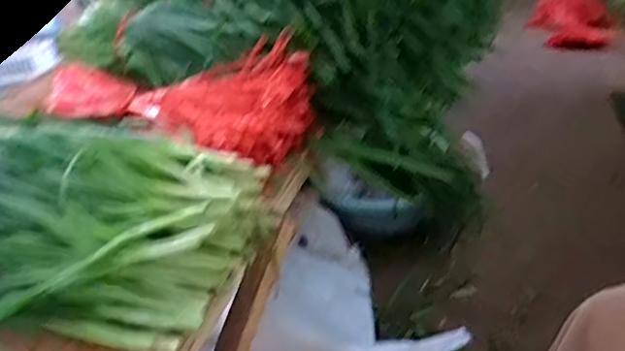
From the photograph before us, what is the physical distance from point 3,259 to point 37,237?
0.030 meters

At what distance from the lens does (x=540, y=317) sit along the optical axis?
99.4 centimetres

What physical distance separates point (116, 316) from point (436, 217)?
71.8cm

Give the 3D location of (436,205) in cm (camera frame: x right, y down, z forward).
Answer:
(22.0, 5.3, 100.2)

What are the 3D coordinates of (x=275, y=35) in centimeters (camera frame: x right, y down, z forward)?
(-3.8, -14.4, 57.8)

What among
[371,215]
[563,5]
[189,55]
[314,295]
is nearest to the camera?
[189,55]

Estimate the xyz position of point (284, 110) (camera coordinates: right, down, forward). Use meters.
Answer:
(-0.026, -0.063, 0.539)

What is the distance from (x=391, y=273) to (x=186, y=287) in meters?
0.760

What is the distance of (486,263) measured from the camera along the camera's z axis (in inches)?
40.29

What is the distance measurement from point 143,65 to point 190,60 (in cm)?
7.4

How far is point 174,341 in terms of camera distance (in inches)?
14.05

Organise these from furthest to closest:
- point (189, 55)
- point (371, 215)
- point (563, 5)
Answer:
point (563, 5), point (371, 215), point (189, 55)

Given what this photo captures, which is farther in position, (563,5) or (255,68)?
(563,5)

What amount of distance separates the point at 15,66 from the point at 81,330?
1004 mm

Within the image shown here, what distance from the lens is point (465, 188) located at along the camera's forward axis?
40.42 inches

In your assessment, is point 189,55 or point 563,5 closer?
point 189,55

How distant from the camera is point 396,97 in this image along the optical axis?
0.576 m

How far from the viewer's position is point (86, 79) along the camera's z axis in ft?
2.137

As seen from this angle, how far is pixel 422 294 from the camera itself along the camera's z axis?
0.992 m

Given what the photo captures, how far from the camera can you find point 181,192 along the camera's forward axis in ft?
1.258

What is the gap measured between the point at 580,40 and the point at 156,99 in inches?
48.11

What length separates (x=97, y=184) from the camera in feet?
1.306

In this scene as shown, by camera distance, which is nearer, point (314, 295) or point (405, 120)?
point (405, 120)
